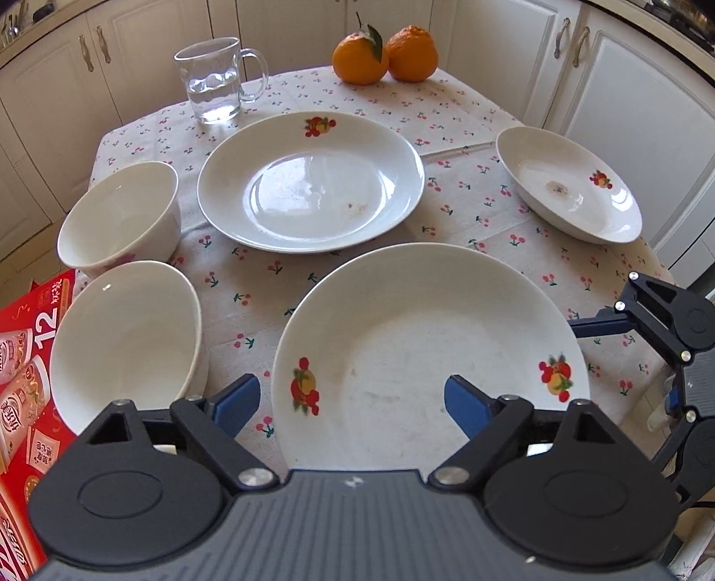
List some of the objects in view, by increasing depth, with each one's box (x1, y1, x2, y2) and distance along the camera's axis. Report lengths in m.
orange fruit: [547, 373, 566, 395], 0.174 m
orange fruit: [299, 370, 316, 395], 0.175 m
white bowl: [50, 261, 208, 434], 0.185 m
white plate: [272, 243, 589, 477], 0.194 m
white bowl: [58, 161, 181, 278], 0.234 m
white plate: [198, 112, 425, 253], 0.279 m
clear glass cup: [174, 37, 269, 125], 0.283 m
white plate: [496, 126, 642, 244], 0.299 m
orange fruit: [332, 33, 389, 85], 0.361 m
orange fruit: [386, 25, 438, 82], 0.372 m

